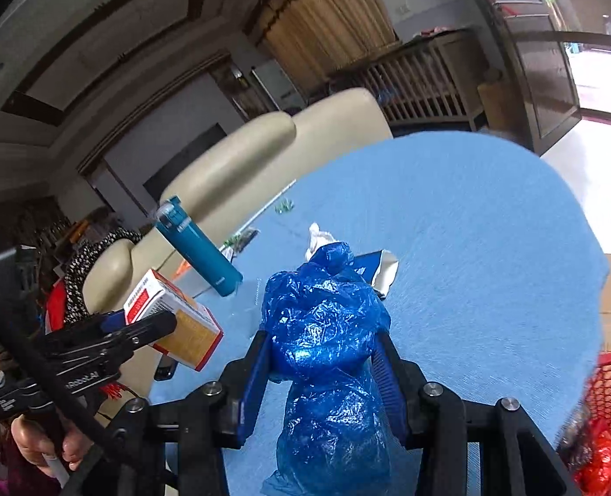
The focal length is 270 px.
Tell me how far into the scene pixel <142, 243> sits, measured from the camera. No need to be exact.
~83 centimetres
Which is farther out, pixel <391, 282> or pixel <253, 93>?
Pixel <253, 93>
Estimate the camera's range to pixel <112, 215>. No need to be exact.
~324 centimetres
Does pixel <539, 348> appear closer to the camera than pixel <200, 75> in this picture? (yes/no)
Yes
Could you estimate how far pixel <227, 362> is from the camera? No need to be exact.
~35 centimetres
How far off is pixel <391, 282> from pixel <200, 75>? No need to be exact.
~484 centimetres
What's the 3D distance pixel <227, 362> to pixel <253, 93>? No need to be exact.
~480 centimetres
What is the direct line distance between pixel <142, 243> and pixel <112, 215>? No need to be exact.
~335 centimetres
